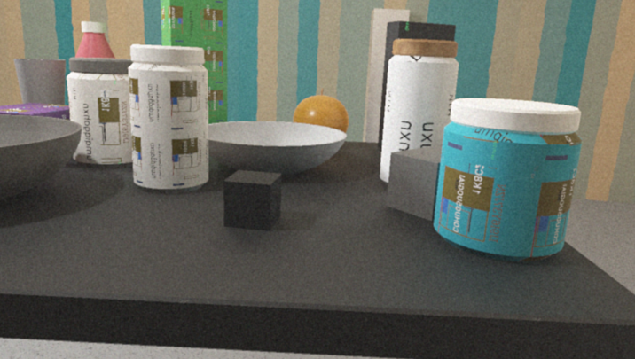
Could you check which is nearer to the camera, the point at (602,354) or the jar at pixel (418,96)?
The point at (602,354)

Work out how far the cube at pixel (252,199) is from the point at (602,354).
Around 23.0 cm

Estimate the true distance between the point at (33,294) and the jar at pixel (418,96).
Around 34.0 cm

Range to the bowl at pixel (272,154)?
Around 46.1 cm

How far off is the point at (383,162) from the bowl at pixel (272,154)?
Around 11.3 cm

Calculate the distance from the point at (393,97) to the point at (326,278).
Around 23.6 cm

